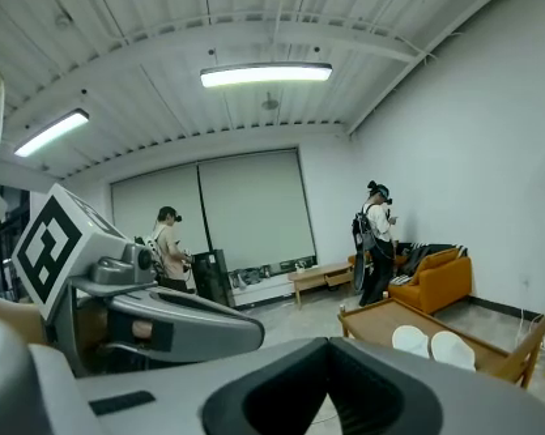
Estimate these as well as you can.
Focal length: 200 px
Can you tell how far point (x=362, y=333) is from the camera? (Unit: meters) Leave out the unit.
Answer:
0.577
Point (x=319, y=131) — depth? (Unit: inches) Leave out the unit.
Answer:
134.6
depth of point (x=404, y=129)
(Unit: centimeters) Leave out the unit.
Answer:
207.6
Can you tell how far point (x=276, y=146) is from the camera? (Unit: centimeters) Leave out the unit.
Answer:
345.8
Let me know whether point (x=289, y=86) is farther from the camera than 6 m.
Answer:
Nope
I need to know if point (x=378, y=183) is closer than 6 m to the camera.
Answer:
Yep
